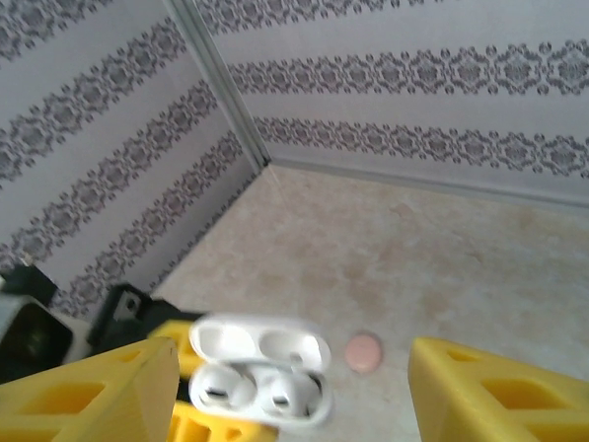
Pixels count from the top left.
What up/down adjustment of the end effector, in its own frame, centers it on the white case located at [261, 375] (inches)? Use signs: + is up.
-2.3

Depth estimate for the white case, please. (Unit: inches)
6.2

Need the left-right offset of the white case wrt the fingertips. (Unit: inches) Positive means left.
0.5

